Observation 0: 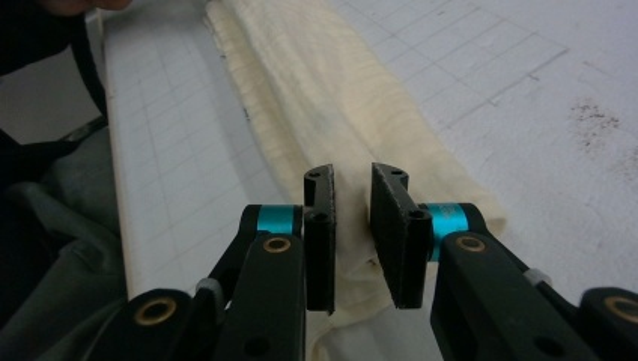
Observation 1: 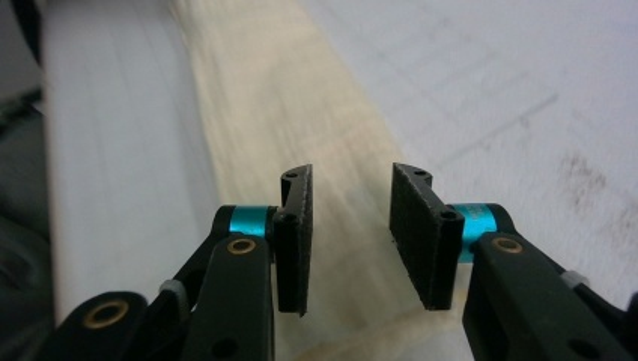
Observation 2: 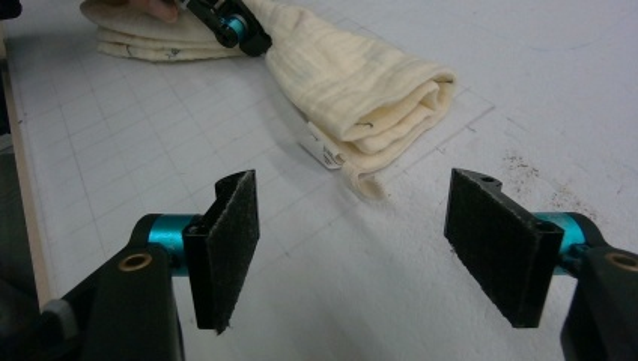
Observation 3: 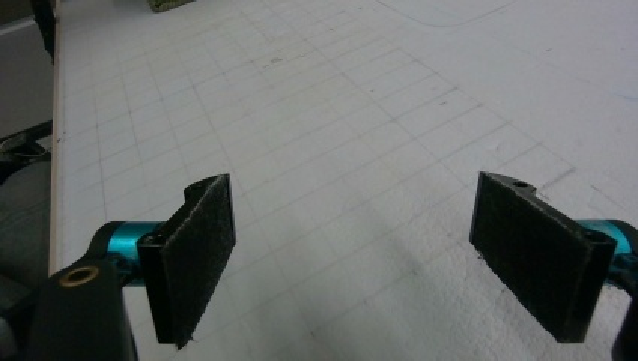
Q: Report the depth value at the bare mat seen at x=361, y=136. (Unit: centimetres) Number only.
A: 18.7
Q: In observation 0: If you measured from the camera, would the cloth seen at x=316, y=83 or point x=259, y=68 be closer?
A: cloth seen at x=316, y=83
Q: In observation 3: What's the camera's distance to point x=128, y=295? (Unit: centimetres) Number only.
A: 13.6
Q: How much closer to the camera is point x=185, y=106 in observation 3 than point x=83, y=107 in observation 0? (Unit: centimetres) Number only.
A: 119.7
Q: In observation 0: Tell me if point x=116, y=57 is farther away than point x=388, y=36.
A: Yes
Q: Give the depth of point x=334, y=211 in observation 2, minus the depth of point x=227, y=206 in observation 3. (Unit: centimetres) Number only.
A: 5.5
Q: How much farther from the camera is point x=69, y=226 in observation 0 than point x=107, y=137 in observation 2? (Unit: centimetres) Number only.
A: 9.6
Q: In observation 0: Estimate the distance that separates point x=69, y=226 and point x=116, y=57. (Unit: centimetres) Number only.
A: 16.3
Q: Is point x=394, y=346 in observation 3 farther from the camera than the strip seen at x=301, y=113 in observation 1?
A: No
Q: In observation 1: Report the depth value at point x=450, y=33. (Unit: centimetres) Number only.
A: 19.0
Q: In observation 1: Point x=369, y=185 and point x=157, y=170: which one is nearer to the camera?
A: point x=369, y=185
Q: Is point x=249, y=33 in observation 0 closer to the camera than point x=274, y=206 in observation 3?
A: No
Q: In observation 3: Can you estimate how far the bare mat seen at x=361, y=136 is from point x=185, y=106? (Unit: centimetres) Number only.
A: 12.7
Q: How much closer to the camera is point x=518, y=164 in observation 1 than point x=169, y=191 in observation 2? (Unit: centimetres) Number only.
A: 3.6
